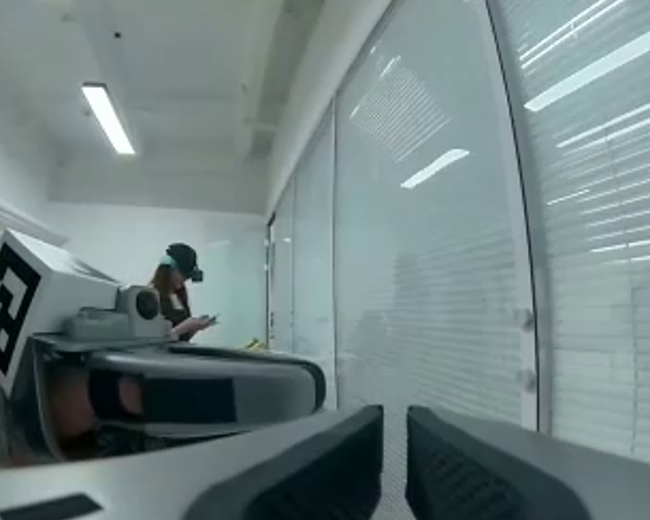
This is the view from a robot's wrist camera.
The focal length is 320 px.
I'm wondering how far point x=531, y=365 is from point x=593, y=410. I need it in centimetres. A rough figure will do.
=> 13
Report the depth value at point x=269, y=122. I need it in centimetres. A rough figure will do.
=> 386
How far is point x=316, y=329 beyond point x=531, y=365 as seen from the camera (centimetres)? A rough figure will do.
=> 137
Tell me the distance between the camera and point x=593, y=410. I need it in centimetres. A rough figure will do.
=> 36
I'm trying to figure out if point x=284, y=22 or point x=642, y=111 is closer to the camera. Which?
=> point x=642, y=111
